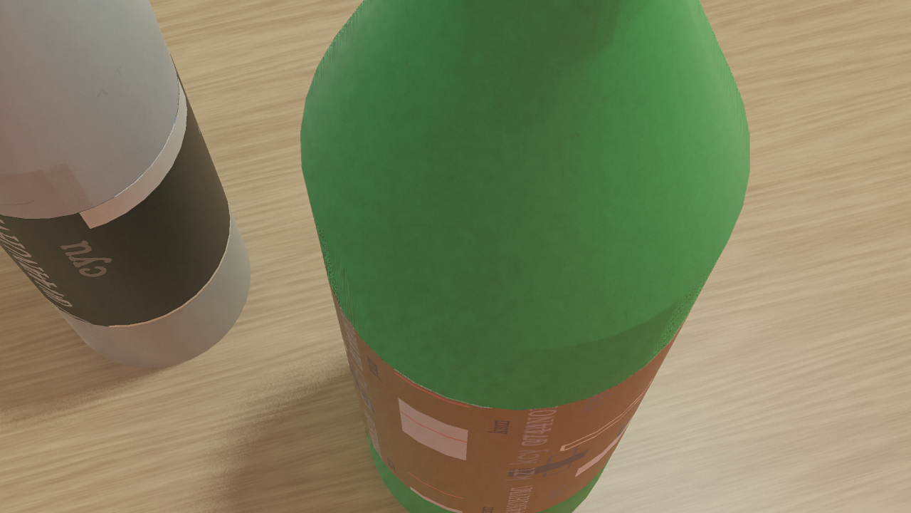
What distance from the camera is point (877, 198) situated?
40.8 cm

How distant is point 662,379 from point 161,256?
0.527ft

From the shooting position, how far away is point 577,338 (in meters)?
0.192

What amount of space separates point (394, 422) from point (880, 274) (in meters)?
0.201

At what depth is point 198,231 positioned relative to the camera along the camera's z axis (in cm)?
32.7

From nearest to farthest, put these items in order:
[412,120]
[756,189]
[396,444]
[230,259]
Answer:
[412,120], [396,444], [230,259], [756,189]

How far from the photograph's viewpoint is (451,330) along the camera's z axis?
192 millimetres

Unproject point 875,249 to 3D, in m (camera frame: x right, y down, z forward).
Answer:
(0.138, -0.002, 0.401)

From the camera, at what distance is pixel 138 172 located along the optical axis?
28.0 centimetres

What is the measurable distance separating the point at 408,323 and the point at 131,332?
0.583ft

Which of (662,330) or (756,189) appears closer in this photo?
(662,330)

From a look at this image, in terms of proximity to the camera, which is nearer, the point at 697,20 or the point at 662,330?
the point at 697,20

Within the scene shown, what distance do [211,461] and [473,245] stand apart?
0.719 feet

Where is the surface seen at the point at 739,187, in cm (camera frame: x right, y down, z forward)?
(4.6, -1.1, 19.9)

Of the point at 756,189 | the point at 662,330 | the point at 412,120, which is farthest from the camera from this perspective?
the point at 756,189

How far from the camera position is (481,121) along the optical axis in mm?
163

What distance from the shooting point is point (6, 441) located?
37.5cm

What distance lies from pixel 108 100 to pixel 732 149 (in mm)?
133

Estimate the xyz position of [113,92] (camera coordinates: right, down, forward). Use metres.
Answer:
(-0.072, -0.034, 0.256)

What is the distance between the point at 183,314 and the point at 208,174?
0.049 m

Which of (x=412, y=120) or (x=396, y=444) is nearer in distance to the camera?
(x=412, y=120)

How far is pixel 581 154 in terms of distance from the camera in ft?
0.543

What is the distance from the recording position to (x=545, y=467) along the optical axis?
10.85 inches
